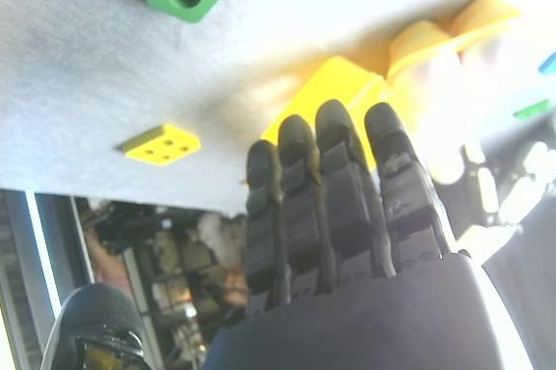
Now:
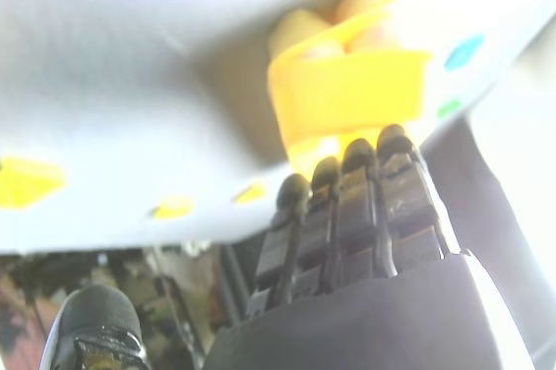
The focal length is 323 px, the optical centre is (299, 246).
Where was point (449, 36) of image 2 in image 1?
[549, 44]
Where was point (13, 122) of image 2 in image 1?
[184, 99]
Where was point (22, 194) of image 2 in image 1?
[167, 155]
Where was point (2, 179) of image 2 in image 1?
[160, 142]
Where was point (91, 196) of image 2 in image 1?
[208, 163]
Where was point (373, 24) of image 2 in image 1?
[488, 38]
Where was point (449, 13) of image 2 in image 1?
[554, 23]
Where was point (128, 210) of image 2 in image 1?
[229, 178]
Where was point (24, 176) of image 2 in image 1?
[175, 141]
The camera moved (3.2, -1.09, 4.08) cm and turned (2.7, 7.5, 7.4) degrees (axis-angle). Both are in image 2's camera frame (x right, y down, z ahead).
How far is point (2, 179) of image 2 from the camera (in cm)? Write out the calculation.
In image 1: (160, 142)
Lens distortion: small
Corrected for the turn = (160, 142) rotated by (-2.7, -7.5, -7.4) degrees = (97, 174)
Shift in x = 97 − 2 = 95 px
Pixels from centre = 97 − 299 = -202 px
Depth = (focal length × move right − pixels from centre × move ahead) / shift = (323 × 3.2 − (-202) × 4.08) / 95 = (1033.6 − (-824.16)) / 95 = 1857.76 / 95 = 19.6 cm
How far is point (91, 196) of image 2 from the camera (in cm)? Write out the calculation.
In image 1: (208, 163)
Lens distortion: small
Corrected for the turn = (208, 163) rotated by (-2.7, -7.5, -7.4) degrees = (152, 191)
Shift in x = 152 − 91 = 61 px
Pixels from centre = 152 − 299 = -147 px
Depth = (focal length × move right − pixels from centre × move ahead) / shift = (323 × 3.2 − (-147) × 4.08) / 61 = (1033.6 − (-599.76)) / 61 = 1633.36 / 61 = 26.8 cm
